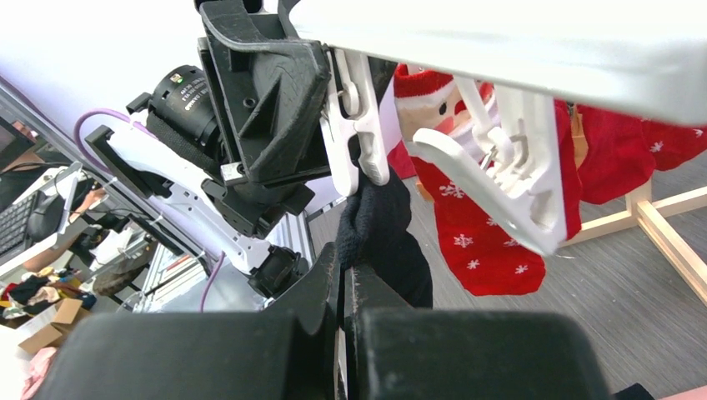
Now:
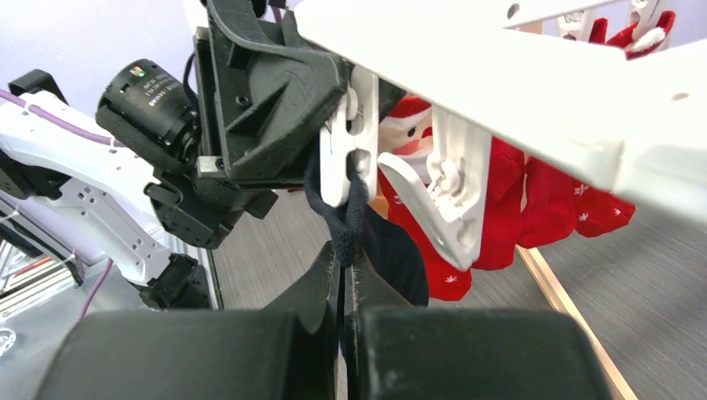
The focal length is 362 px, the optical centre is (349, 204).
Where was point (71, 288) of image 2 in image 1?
[204, 280]
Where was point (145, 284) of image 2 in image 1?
[249, 273]
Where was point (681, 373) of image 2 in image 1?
out of view
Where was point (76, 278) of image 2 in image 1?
[207, 272]
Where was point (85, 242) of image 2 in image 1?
[209, 239]
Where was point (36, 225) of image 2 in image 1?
[176, 227]
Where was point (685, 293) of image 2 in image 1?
out of view
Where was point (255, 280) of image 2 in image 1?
hidden
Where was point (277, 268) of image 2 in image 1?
hidden
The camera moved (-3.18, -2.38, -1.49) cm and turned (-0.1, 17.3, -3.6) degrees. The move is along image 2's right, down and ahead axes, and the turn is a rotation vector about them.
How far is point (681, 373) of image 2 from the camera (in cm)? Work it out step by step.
Same point in image 1: out of view, so can't triangulate
Depth by eye: about 41.5 cm
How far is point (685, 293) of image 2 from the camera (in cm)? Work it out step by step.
Same point in image 1: out of view, so can't triangulate
Depth by eye: about 47.4 cm
